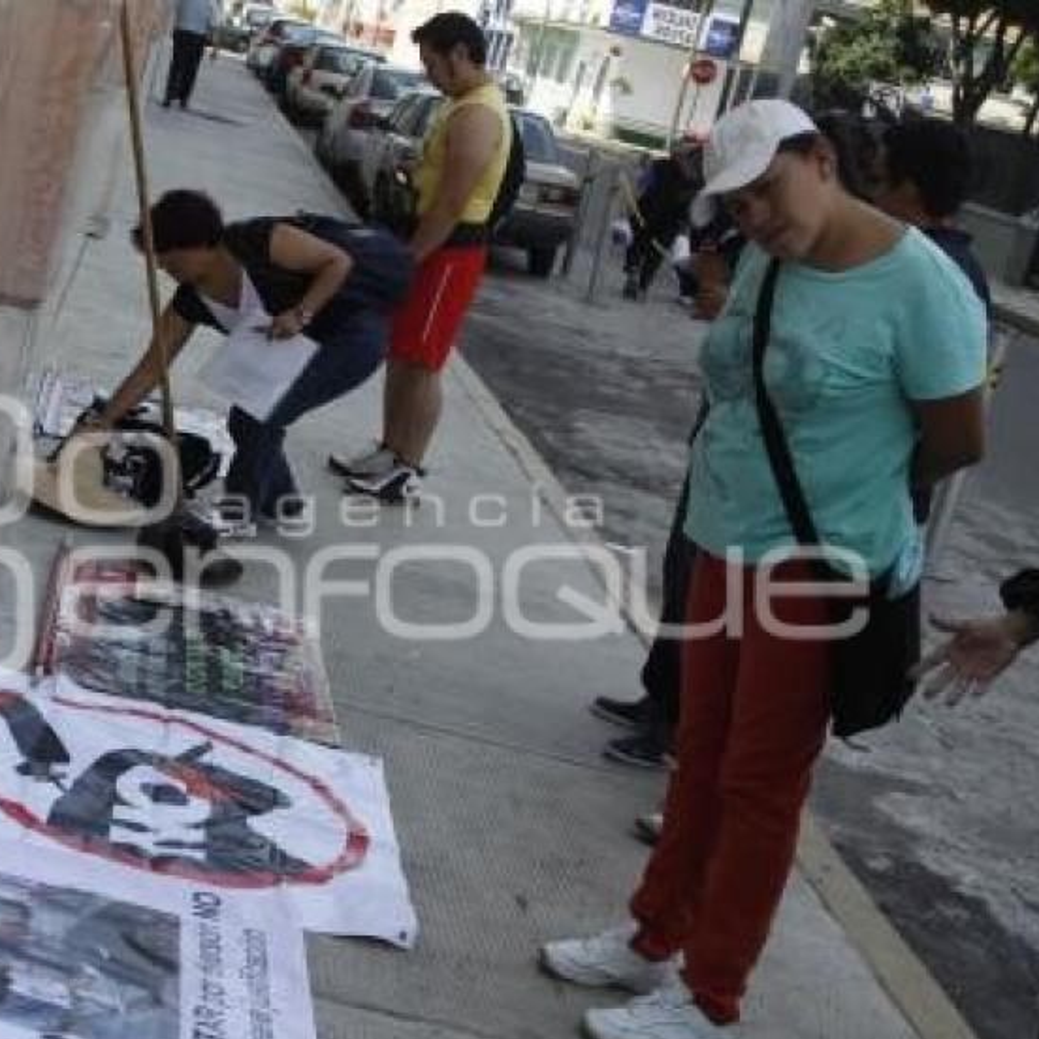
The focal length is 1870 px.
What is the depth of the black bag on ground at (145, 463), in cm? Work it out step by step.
Edge pixels: (104, 462), (222, 462)
True size ≈ 36.5 cm
Size in the image = 222 − 104 = 118 px
Distance = focal length × true size ÷ size in the image = 1870 × 36.5 ÷ 118 = 578.4 cm
